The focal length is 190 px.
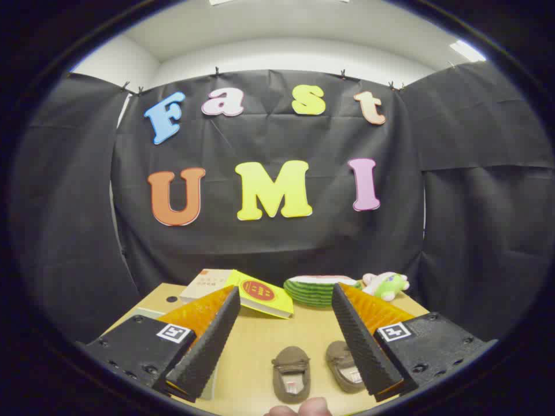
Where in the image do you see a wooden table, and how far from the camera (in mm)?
(256, 341), 441 mm

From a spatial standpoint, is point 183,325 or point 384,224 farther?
point 384,224

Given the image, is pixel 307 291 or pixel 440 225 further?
pixel 440 225

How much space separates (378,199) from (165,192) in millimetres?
1122

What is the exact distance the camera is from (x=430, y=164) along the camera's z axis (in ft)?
2.634

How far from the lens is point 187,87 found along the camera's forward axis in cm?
83.1

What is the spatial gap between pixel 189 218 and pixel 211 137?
1.565ft

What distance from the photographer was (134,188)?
2.789 feet

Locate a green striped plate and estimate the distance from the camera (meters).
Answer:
[314,290], 0.596 meters

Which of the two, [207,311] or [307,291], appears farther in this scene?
[307,291]

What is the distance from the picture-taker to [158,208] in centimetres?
86.7

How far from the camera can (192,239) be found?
2.864 ft

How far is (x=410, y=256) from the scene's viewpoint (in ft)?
2.974

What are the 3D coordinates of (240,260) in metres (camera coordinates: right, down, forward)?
(-0.184, 0.291, 0.882)

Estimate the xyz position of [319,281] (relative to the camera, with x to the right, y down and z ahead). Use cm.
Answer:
(14.8, 29.5, 61.0)

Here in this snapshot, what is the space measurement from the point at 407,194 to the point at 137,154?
158.0 cm

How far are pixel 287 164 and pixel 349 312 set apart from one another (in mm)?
853

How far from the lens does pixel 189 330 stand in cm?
6.5

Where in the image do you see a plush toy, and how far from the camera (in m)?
[387,284], 0.562 m

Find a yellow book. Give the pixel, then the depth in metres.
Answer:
(263, 293), 0.617 metres

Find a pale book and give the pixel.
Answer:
(205, 283)

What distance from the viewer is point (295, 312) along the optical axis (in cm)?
61.6
